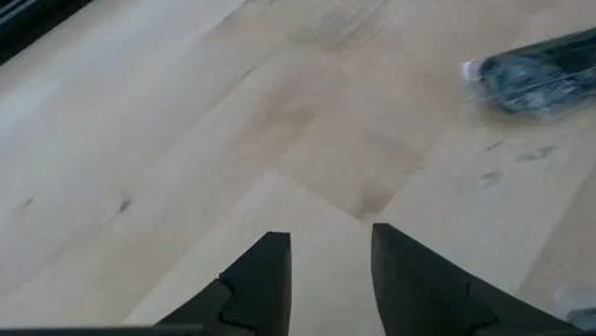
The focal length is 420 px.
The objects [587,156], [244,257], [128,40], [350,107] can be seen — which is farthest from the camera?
[128,40]

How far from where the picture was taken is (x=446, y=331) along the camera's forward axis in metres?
0.066

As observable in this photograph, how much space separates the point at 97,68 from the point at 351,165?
16.4 centimetres

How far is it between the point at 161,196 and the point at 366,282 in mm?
88

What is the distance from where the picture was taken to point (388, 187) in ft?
0.485

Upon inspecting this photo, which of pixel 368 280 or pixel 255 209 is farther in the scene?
pixel 255 209

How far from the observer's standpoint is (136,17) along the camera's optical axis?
25.7 cm

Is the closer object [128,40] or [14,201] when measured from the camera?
[14,201]

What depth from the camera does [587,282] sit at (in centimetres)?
11.6

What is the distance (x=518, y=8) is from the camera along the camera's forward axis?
187 mm

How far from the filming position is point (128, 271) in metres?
0.151

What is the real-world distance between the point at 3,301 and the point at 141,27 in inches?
6.49

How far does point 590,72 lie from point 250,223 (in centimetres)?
13.4

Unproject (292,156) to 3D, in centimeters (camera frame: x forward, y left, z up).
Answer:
(16.5, 0.2, 0.5)

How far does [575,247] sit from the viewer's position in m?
0.122

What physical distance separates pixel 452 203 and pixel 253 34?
0.137 metres

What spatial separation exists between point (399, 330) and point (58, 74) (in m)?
0.238

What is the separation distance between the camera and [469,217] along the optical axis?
0.135 m

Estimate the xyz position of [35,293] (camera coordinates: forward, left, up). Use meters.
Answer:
(0.154, 0.098, -0.047)

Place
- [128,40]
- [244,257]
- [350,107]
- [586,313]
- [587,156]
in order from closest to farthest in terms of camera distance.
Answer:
[244,257] < [586,313] < [587,156] < [350,107] < [128,40]

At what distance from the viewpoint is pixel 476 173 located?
14.4 cm

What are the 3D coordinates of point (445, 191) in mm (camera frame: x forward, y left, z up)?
(142, -49, -8)

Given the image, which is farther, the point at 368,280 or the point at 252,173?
the point at 252,173
